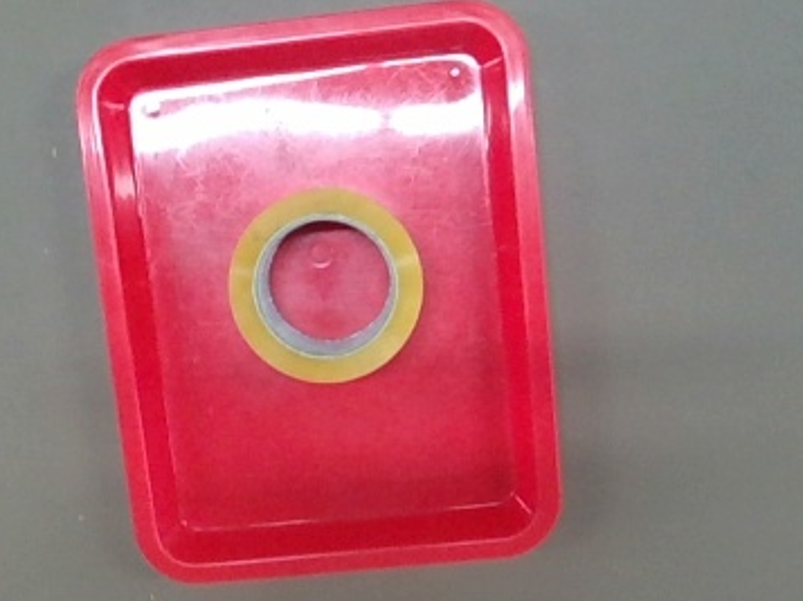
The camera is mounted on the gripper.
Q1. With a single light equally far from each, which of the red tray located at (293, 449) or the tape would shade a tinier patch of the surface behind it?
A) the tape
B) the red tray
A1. A) the tape

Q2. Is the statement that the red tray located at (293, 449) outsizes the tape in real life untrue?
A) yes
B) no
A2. B) no

